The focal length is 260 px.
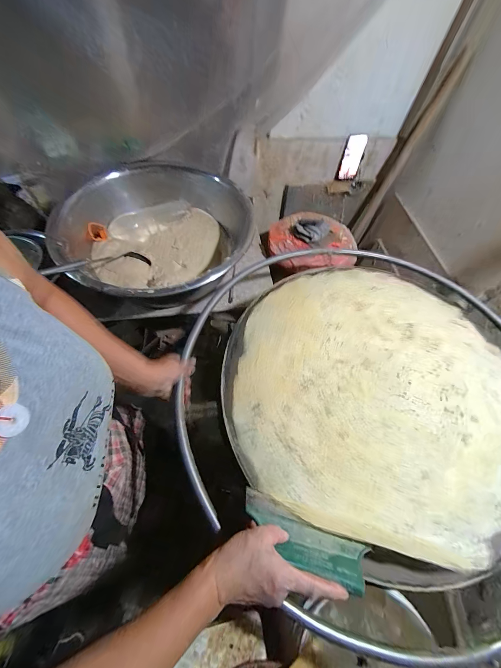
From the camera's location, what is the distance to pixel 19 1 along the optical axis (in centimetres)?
65.2

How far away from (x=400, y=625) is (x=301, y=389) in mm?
542

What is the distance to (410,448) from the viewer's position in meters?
0.491

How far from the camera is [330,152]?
3.311 ft

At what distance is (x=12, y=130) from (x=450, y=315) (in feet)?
4.719

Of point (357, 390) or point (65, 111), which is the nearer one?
point (357, 390)

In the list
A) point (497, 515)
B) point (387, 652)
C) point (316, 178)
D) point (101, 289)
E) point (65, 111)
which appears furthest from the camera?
point (316, 178)

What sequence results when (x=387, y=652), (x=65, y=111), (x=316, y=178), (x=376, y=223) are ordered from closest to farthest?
(x=387, y=652) < (x=65, y=111) < (x=316, y=178) < (x=376, y=223)

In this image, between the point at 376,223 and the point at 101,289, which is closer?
the point at 101,289

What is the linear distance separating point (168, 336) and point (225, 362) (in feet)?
1.921

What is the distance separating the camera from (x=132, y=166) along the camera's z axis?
94.0 cm

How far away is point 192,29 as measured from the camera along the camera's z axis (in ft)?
2.230

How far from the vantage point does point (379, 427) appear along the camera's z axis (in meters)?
0.509

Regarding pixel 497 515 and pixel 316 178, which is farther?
pixel 316 178

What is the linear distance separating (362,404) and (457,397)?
0.205 meters

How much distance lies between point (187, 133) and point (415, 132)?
2.801 feet

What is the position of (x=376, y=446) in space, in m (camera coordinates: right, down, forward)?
(0.234, 0.209, 0.492)

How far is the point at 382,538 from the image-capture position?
1.382ft

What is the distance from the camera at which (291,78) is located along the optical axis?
0.836 meters

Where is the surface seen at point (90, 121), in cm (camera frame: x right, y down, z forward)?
(-53.1, -70.5, 87.5)

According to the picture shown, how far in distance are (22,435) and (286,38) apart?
113.5cm

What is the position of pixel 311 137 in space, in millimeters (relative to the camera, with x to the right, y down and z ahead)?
(226, -733, 985)

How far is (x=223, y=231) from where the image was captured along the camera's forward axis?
1007 millimetres
